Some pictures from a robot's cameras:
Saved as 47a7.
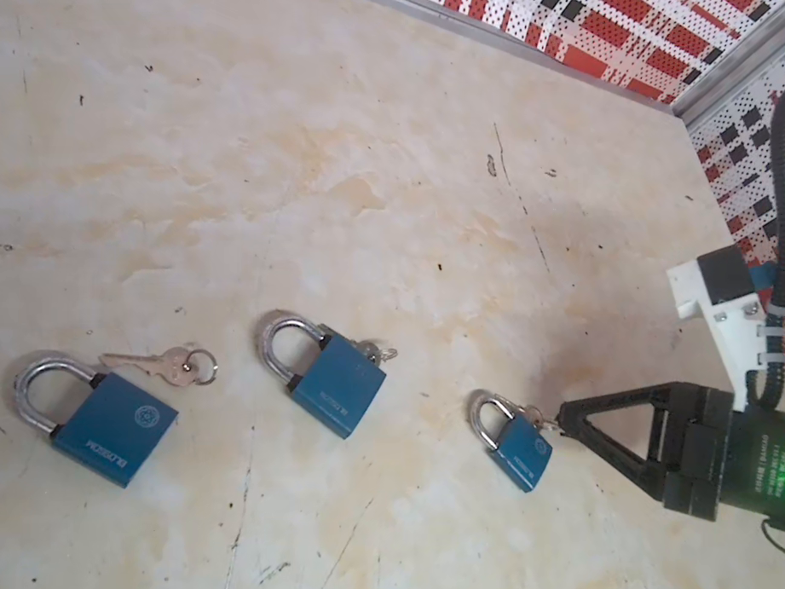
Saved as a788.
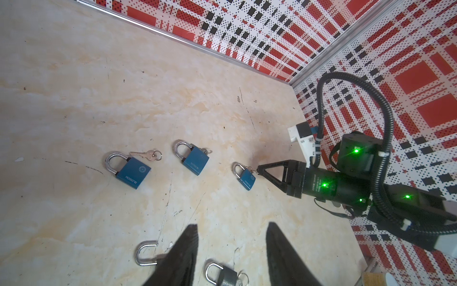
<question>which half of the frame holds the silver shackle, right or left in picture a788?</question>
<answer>Left.</answer>
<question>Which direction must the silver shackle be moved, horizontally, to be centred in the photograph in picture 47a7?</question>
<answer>Right.</answer>
